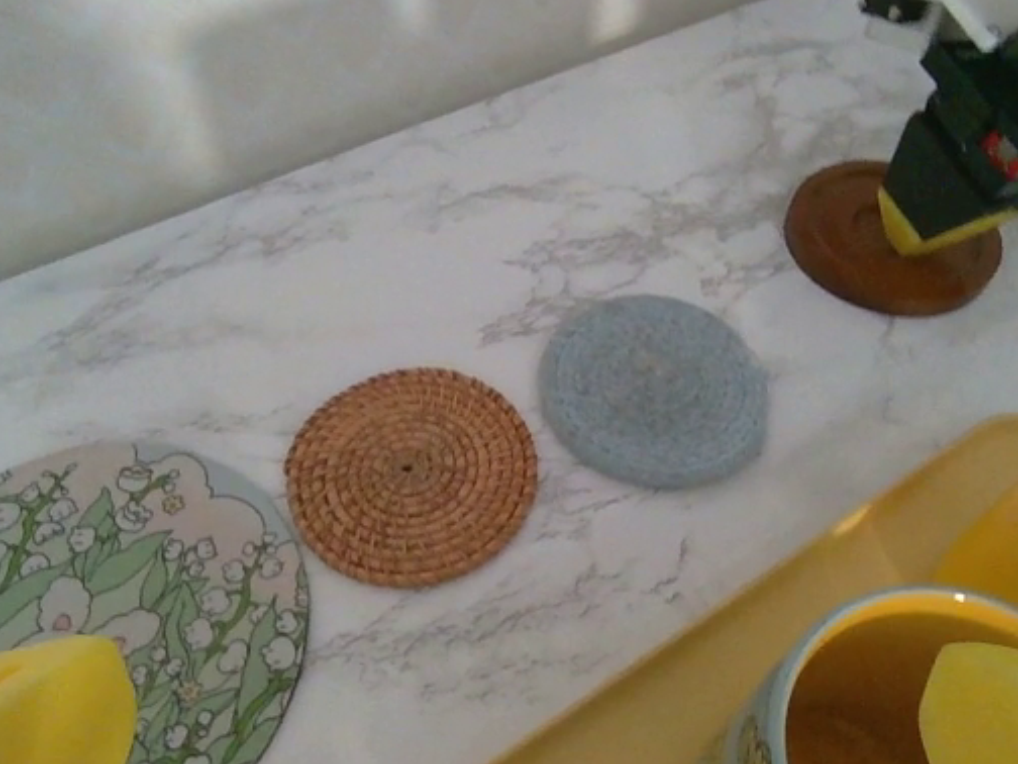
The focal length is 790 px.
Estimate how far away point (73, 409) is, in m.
0.363
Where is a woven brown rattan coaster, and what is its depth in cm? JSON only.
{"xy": [415, 473], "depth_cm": 33.9}
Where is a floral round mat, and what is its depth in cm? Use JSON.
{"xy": [99, 585], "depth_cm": 31.4}
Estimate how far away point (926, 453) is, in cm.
34.9
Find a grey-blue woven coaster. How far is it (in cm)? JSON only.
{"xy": [657, 389], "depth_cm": 36.2}
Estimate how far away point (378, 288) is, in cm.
40.4
